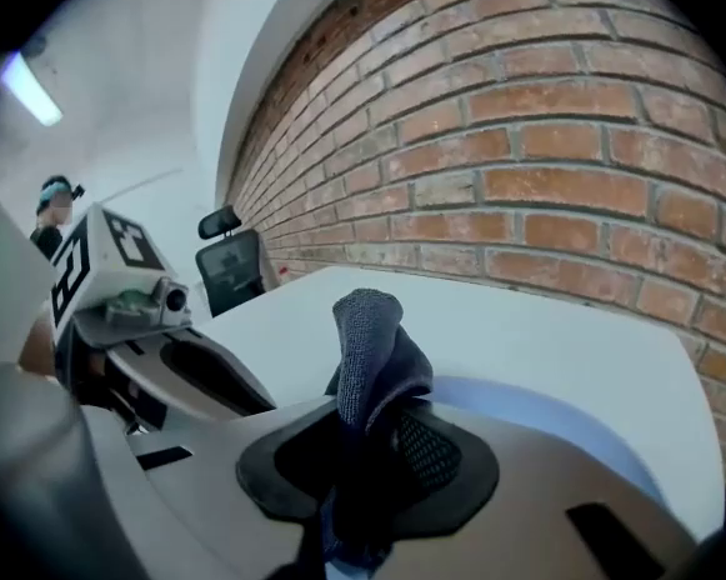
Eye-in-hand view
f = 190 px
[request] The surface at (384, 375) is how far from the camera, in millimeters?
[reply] It's roughly 92 mm from the lens.
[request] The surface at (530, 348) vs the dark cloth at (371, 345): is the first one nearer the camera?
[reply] No.
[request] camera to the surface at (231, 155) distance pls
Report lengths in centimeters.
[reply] 83 cm from the camera.
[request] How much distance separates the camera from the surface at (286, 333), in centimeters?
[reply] Around 30 cm.
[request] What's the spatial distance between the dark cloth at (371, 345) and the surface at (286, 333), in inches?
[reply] Just about 10 in.
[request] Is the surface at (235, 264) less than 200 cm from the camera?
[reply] Yes.
